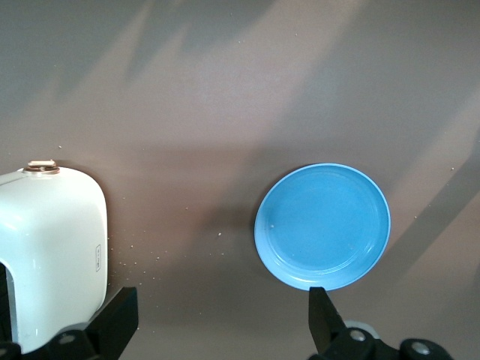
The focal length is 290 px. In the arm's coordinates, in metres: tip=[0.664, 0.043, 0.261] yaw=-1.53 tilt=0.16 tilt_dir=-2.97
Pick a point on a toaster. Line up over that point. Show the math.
Toaster: pixel (52, 204)
Where the gripper would land: (231, 179)
Error right in the image ≈ -0.189 m
Error up in the image ≈ 0.007 m, ignoring height (the point only appears below the landing spot because of the viewpoint)
Image right, in the arm's axes = (cos(yaw), sin(yaw)) = (cos(-1.53), sin(-1.53)) = (0.041, -0.999)
Image up, in the arm's axes = (-sin(yaw), cos(yaw)) = (0.999, 0.041)
Move = error right × image right + error up × image up = -0.189 × (0.041, -0.999) + 0.007 × (0.999, 0.041) = (-0.001, 0.189) m
Goal = tip + move = (0.664, 0.043) + (-0.001, 0.189) = (0.663, 0.232) m
Length of the move = √((-0.001)² + 0.189²) = 0.189 m
Already lined up (within 0.02 m)? 0.189 ≥ 0.02, so no
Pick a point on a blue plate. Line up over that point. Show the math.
Blue plate: pixel (322, 223)
Where the gripper would land: (231, 179)
Error right in the image ≈ 0.137 m
Error up in the image ≈ -0.070 m
Image right, in the arm's axes = (cos(yaw), sin(yaw)) = (cos(-1.53), sin(-1.53)) = (0.041, -0.999)
Image up, in the arm's axes = (-sin(yaw), cos(yaw)) = (0.999, 0.041)
Move = error right × image right + error up × image up = 0.137 × (0.041, -0.999) + (-0.070) × (0.999, 0.041) = (-0.064, -0.140) m
Goal = tip + move = (0.664, 0.043) + (-0.064, -0.140) = (0.600, -0.097) m
Length of the move = √((-0.064)² + (-0.140)²) = 0.154 m
Already lined up (within 0.02 m)? 0.154 ≥ 0.02, so no
